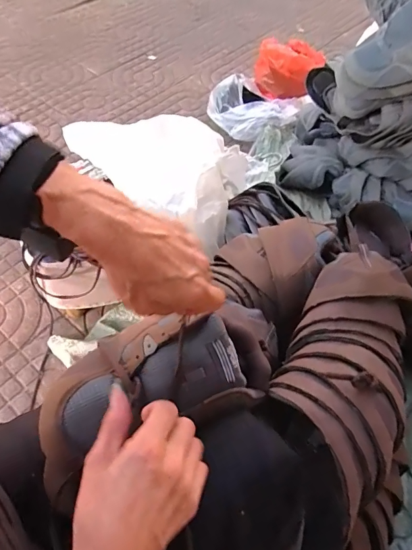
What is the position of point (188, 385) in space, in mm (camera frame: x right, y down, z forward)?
(-17, 102, 350)

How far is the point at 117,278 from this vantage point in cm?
25.8

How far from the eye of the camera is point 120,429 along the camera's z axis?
287mm

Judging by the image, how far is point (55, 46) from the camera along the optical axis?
1600 millimetres

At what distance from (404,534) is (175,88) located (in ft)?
5.167

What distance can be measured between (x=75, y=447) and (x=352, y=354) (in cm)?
32.1

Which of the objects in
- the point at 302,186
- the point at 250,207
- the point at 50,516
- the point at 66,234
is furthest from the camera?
the point at 302,186

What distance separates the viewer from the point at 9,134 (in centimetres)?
21.8

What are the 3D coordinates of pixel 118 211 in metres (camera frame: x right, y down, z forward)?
(-0.057, -0.042, 0.249)

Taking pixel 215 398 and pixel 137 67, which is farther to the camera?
pixel 137 67

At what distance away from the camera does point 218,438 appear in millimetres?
343

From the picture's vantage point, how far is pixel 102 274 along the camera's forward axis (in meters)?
0.747

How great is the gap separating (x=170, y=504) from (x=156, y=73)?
1.676 metres

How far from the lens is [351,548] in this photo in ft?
1.617

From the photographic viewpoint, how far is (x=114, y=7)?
1.894m

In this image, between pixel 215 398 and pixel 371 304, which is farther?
pixel 371 304

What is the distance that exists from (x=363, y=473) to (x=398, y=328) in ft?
0.615

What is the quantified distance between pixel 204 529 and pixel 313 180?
1010 mm

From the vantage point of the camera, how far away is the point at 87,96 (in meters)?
1.476

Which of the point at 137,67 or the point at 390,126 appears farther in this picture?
the point at 137,67

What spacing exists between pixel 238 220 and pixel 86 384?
19.20 inches

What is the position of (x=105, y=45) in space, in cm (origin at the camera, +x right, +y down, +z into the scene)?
(-44.3, -101.4, 167.3)

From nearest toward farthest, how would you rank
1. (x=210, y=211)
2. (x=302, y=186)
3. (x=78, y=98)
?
(x=210, y=211), (x=302, y=186), (x=78, y=98)
